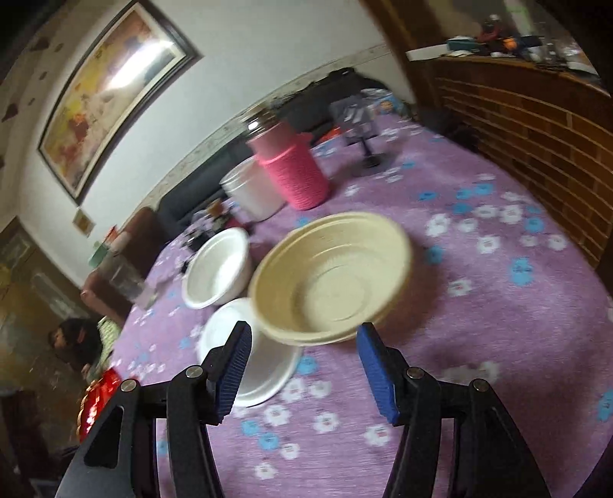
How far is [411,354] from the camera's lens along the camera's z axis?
0.506 ft

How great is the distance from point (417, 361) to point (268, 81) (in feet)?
5.598

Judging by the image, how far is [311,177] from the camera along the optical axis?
34.1 centimetres

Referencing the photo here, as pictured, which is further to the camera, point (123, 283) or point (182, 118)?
point (182, 118)

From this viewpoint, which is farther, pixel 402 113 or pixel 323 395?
pixel 402 113

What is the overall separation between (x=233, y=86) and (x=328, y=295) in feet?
5.416

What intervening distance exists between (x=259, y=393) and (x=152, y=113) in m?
1.932

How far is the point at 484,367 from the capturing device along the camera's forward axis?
11.4 cm

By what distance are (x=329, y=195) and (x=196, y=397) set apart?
0.353 metres

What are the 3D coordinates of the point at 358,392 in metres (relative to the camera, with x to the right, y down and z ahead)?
(0.043, 0.099, 0.158)

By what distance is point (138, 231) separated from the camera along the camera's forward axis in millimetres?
1489

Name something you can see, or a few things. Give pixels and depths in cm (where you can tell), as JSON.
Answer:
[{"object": "wooden cabinet", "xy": [536, 126]}, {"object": "upright white bowl", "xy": [217, 268], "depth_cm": 37.3}, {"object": "upside-down white bowl", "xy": [253, 364]}, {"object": "cream bowl", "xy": [330, 280], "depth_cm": 24.7}, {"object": "person", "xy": [77, 341]}]

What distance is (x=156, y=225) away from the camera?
1692 millimetres

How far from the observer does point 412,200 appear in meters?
0.254

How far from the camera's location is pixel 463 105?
674 mm

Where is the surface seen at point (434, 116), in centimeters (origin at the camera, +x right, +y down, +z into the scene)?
(60.8, -68.1, 80.2)

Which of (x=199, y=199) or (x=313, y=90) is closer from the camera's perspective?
(x=313, y=90)

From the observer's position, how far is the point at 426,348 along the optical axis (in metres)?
0.151
